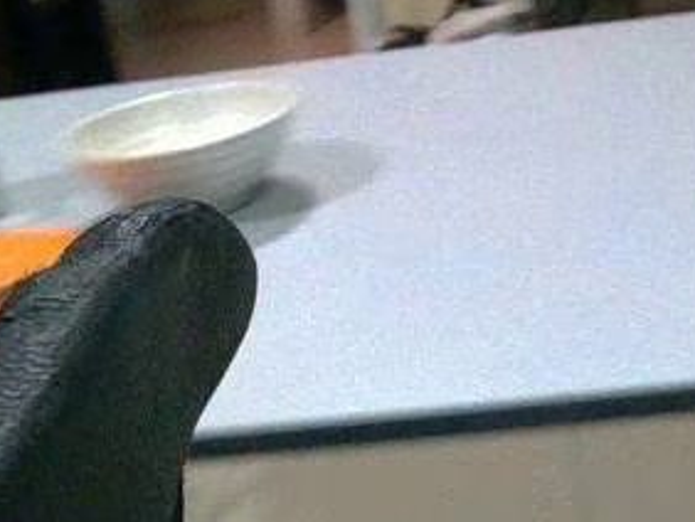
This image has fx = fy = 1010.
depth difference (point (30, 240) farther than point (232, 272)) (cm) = 50
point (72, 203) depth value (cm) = 69
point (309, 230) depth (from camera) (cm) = 59
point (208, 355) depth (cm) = 9
